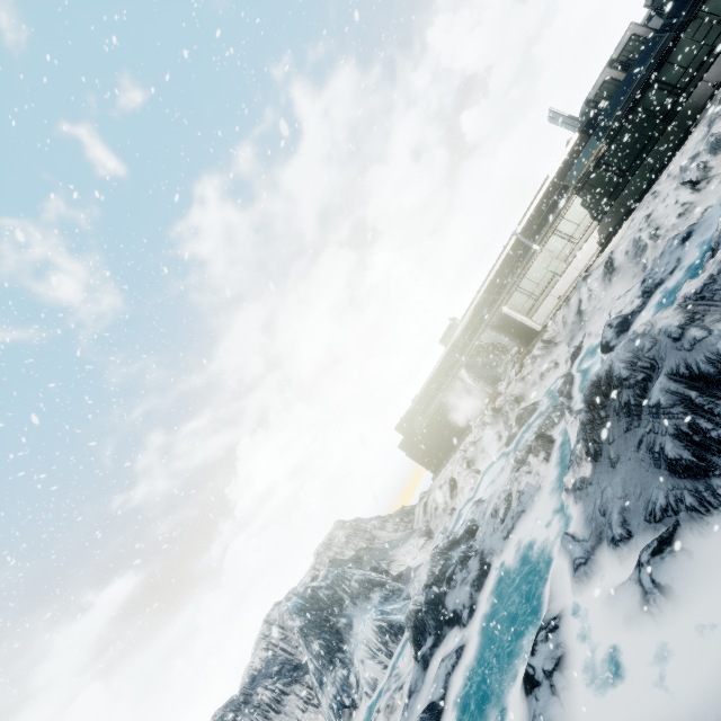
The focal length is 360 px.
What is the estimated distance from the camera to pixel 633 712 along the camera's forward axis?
5020mm

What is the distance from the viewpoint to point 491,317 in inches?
933

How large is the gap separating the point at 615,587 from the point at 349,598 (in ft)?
62.1

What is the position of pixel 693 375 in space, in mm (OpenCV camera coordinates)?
(5707, 261, 6180)

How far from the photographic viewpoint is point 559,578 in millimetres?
8109

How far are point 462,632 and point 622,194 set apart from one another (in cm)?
2112

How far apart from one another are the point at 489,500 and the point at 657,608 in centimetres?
1059

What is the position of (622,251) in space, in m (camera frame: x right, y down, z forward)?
(11.75, -4.88, 16.17)

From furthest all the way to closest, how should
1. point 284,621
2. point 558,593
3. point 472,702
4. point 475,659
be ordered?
point 284,621, point 475,659, point 472,702, point 558,593

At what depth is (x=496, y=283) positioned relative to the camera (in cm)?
2462

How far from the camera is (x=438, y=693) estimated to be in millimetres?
9734

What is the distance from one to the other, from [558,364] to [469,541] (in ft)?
31.0

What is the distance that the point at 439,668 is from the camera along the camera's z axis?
10.6m

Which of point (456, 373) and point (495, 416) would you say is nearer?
point (495, 416)

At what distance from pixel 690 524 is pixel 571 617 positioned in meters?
3.01

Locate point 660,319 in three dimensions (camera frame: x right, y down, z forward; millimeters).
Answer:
(6253, -856, 7508)

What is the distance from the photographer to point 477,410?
2578cm

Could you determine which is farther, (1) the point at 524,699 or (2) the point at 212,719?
(2) the point at 212,719

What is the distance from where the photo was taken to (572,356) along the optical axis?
643 inches

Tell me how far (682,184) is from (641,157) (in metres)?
5.13

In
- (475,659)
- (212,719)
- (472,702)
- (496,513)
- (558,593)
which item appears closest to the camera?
(558,593)

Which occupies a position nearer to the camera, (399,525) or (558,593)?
(558,593)

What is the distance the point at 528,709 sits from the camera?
21.4 ft
